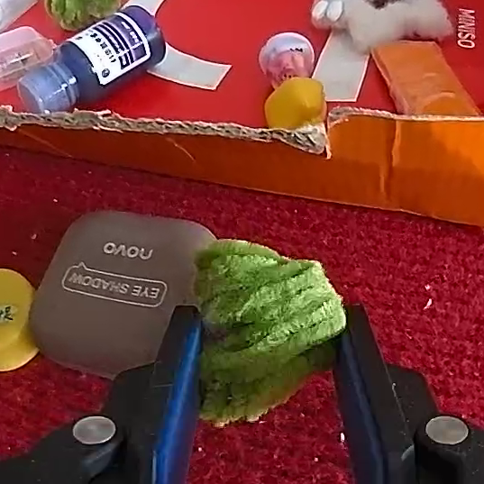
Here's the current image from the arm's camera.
**Question:** Using only one horizontal arrow key, which one, right or left, walks a crosshair from the green fuzzy ball onto the blue bottle seen at column 99, row 59?
**Answer:** left

**Question:** If paper is unrolled rightward across the image from beyond both, which of the blue bottle seen at column 99, row 59 or the green fuzzy ball vanishes under it second?
**Answer:** the green fuzzy ball

